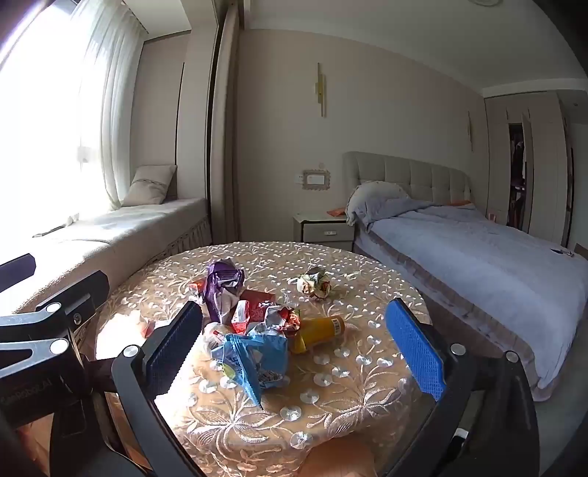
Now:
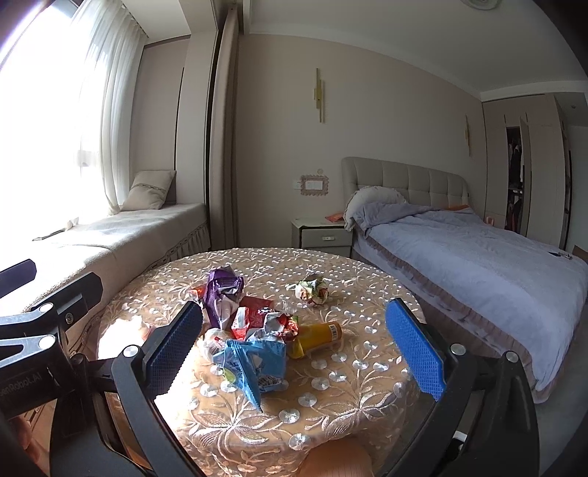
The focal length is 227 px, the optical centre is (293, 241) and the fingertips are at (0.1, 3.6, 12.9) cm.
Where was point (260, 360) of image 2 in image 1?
[261, 355]
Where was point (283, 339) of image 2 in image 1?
[284, 333]
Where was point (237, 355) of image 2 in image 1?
[237, 350]
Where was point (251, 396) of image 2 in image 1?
[252, 392]
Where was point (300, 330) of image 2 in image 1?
[302, 324]
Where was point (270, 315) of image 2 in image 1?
[271, 308]
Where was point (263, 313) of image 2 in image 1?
[264, 306]
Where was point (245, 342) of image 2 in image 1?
[245, 336]
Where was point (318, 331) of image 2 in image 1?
[320, 326]
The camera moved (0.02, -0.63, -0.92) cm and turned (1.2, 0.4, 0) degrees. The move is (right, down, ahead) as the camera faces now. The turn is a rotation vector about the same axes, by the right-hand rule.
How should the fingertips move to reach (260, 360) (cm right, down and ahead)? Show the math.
In image 1: (261, 355)
Lens distortion: too large to triangulate
Depth ~ 22.6 cm
Right of the camera ~ -3.6 cm
Down from the camera ~ 13.3 cm
From the fingertips = (right, down, depth) - fingertips = (-3.6, 13.3, 22.6) - (0.1, 3.6, 12.9) = (-3.7, 9.7, 9.7) cm
Between the fingers? no
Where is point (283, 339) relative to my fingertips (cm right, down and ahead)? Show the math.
In image 1: (284, 333)
Lens distortion: small
Without the rotation = (284, 333) rotated by (-1.2, -0.4, 0) degrees = (282, 339)
Parallax in x = 282 - 283 = -1 px, too small to triangulate
Depth ~ 29.1 cm
Right of the camera ~ -1.4 cm
Down from the camera ~ 13.5 cm
From the fingertips = (right, down, depth) - fingertips = (-1.4, 13.5, 29.1) - (0.1, 3.6, 12.9) = (-1.5, 9.9, 16.2) cm
Between the fingers? no
